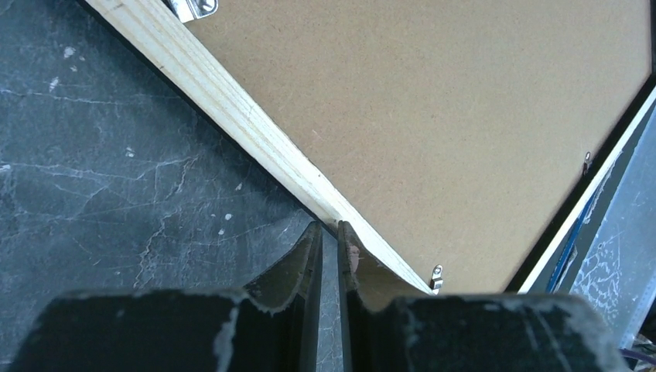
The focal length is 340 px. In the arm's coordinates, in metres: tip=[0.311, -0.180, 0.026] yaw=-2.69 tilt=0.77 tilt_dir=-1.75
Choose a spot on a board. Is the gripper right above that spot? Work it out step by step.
Board: pixel (445, 102)
Where the gripper would land: (318, 221)
Offset right in the picture ~ 0.079 m
Offset up in the picture ~ 0.051 m
Picture right, in the arm's axes = (cos(yaw), sin(yaw)) = (cos(-2.69), sin(-2.69)) = (-0.900, -0.436)
Picture up, in the arm's axes = (-sin(yaw), cos(yaw)) = (0.436, -0.900)
Move = offset right * picture right + offset up * picture up = 0.079 * (-0.900, -0.436) + 0.051 * (0.436, -0.900) = (-0.049, -0.080) m
Goal = tip + move = (0.311, -0.180) + (-0.049, -0.080) = (0.262, -0.260) m
Length of the move = sqrt((-0.049)**2 + (-0.080)**2) = 0.094 m
Lined up (within 0.02 m)? 0.094 >= 0.02, so no
